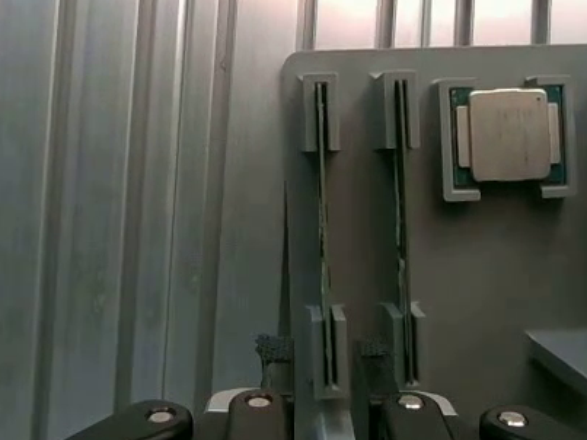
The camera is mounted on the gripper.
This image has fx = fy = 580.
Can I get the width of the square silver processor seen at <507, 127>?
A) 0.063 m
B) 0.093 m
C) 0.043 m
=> C) 0.043 m
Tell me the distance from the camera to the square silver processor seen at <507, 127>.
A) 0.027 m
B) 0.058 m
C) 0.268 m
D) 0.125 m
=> C) 0.268 m
